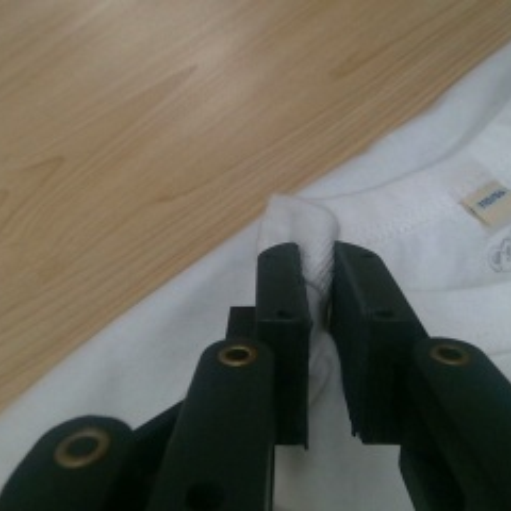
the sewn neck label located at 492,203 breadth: 1.2 cm
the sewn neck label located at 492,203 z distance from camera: 13.2 cm
